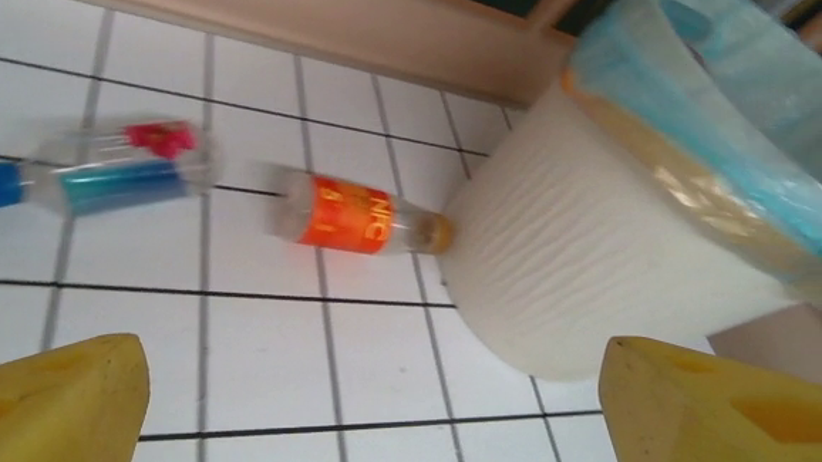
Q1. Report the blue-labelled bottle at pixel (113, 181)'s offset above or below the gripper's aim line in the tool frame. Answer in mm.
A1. The gripper's vertical error to the blue-labelled bottle at pixel (113, 181), expressed in its own frame, is 129 mm down.

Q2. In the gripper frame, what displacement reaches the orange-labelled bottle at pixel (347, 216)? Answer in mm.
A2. The gripper should go 18 mm to the left, 174 mm down and 321 mm forward.

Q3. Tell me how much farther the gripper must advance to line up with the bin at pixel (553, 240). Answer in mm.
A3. The bin at pixel (553, 240): 277 mm.

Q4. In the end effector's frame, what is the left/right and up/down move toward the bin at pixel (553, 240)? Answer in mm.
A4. In the tool frame, pointing the fingers straight at the bin at pixel (553, 240) calls for a shift of 136 mm to the right and 167 mm down.

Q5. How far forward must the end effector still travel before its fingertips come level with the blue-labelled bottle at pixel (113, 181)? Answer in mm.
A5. 296 mm.

